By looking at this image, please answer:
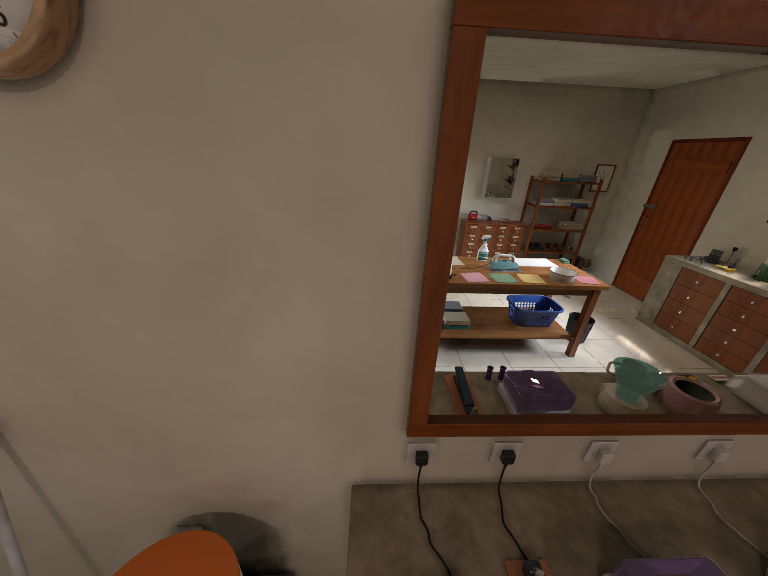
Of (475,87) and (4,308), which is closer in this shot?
(475,87)

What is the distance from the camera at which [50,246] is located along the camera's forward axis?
1.738 feet

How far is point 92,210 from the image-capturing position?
0.51 metres

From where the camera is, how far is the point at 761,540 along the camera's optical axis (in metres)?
0.79

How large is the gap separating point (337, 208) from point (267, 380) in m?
0.45

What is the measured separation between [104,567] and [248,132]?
1.61m

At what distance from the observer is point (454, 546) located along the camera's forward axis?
74.7 centimetres

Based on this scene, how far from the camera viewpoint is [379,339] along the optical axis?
65.0cm

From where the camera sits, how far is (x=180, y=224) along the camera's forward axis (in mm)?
522

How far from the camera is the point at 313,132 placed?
0.47 metres

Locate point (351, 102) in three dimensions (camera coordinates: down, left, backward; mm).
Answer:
(-294, 51, -451)

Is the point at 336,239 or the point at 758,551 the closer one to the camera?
the point at 336,239

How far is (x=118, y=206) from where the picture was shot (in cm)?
50.4

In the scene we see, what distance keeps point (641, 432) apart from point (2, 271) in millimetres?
1531

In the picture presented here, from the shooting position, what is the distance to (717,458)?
2.769ft

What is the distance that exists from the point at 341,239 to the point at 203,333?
377mm

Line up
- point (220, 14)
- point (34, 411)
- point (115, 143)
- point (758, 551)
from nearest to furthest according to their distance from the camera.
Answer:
point (220, 14) → point (115, 143) → point (34, 411) → point (758, 551)

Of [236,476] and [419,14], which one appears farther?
[236,476]

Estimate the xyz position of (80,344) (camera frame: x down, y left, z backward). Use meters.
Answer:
(0.124, 0.666, -0.624)

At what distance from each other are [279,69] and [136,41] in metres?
0.20

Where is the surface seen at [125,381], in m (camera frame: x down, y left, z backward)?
(0.221, 0.612, -0.673)

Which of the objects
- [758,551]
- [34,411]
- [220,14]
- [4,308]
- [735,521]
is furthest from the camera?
[735,521]

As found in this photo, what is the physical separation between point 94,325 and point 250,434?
0.44 m
